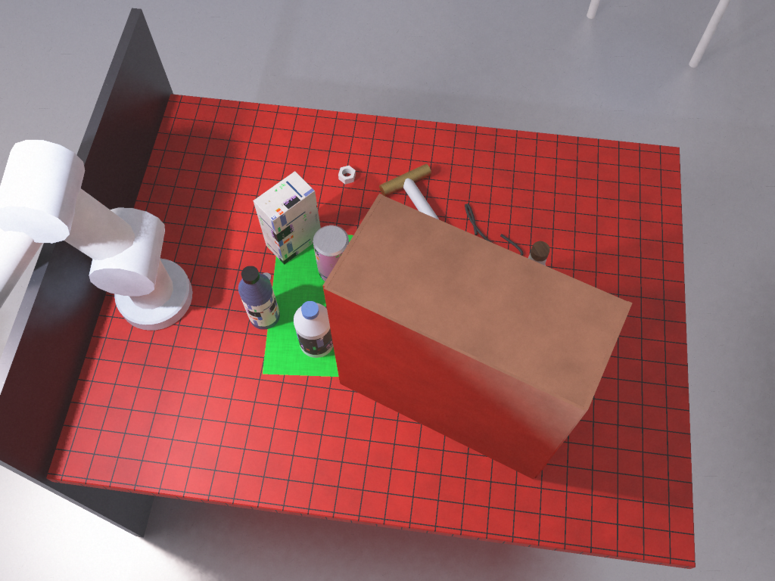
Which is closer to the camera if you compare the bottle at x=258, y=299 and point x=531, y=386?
point x=531, y=386
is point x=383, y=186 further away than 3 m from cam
nope
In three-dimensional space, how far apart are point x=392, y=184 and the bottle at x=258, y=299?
0.40 m
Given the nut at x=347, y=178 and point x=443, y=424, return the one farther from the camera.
the nut at x=347, y=178
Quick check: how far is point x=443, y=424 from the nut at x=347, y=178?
0.57 m
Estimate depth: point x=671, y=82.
2.53 m
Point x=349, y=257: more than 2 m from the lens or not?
nope
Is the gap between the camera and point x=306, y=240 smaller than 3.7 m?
yep
